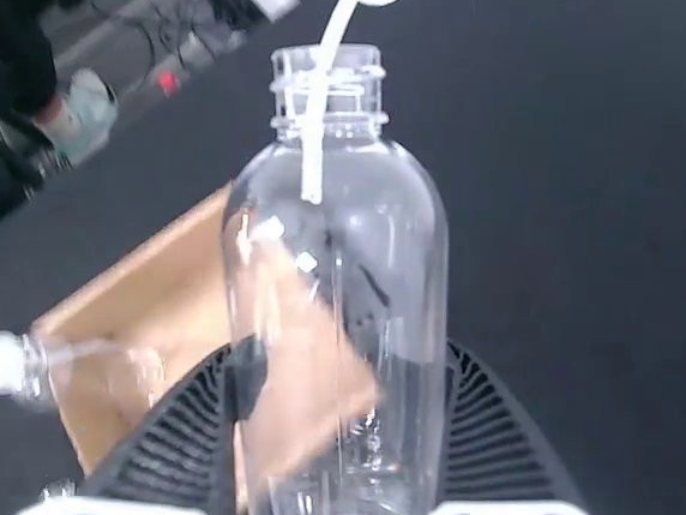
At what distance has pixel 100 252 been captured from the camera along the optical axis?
39.4cm

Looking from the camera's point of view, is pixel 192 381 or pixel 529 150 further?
pixel 529 150

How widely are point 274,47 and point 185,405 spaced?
316mm

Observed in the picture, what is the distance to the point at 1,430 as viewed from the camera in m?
0.383

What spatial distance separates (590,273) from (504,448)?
20.9cm

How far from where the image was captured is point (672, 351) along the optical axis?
0.277 m

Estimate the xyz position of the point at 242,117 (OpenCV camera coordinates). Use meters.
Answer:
(-0.070, -0.098, 0.383)

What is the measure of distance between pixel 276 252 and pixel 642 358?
235 millimetres

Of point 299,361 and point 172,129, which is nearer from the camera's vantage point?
point 299,361

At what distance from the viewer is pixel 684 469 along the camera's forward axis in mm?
266

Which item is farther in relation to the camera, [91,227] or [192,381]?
[91,227]

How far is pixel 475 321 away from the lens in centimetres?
30.6

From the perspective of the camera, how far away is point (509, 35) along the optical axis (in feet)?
1.113

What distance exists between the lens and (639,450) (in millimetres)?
272

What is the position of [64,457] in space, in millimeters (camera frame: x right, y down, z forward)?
(-185, 133, 365)

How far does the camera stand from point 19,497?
367mm

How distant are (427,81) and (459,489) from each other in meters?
0.290
